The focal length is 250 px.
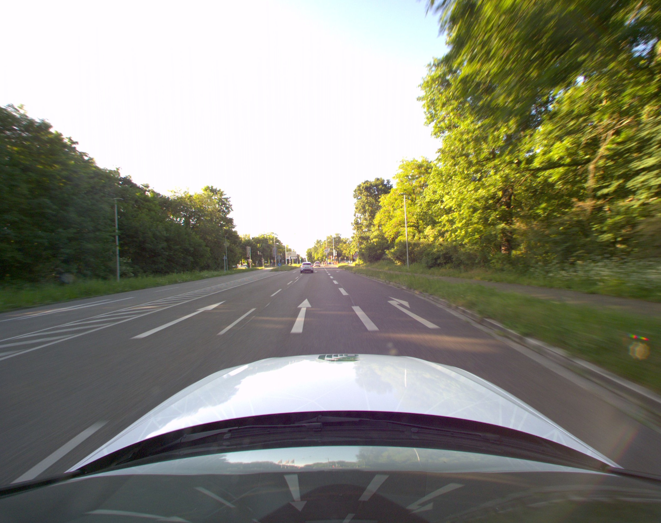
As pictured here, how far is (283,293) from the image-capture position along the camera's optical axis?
12683mm

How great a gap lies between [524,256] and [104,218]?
33111 millimetres

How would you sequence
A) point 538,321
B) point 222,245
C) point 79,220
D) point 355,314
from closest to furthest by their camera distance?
1. point 538,321
2. point 355,314
3. point 79,220
4. point 222,245

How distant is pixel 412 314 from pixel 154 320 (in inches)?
288

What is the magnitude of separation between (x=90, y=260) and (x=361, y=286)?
23.7 metres

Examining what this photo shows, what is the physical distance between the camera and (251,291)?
13.6 m

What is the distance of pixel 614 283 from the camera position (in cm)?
768

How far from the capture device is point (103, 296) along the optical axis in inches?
639

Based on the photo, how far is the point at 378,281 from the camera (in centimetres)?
1890

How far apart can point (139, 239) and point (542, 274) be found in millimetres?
40596

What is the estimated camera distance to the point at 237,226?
229ft

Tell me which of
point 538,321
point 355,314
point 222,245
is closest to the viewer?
point 538,321

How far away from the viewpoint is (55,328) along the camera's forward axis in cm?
629

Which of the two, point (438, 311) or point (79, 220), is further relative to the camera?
point (79, 220)

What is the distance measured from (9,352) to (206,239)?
5027 cm

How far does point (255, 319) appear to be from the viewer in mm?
6728

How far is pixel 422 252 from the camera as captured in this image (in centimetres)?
2662

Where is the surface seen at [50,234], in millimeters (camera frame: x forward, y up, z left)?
(18024, 1822, 20734)

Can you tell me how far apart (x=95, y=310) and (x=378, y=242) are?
154ft

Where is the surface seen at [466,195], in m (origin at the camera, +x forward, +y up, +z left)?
(13.90, 3.55, -7.38)

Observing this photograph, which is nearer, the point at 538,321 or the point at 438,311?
the point at 538,321

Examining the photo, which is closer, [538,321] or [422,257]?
[538,321]

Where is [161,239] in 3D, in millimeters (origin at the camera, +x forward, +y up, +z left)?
(34254, 2737, 23997)
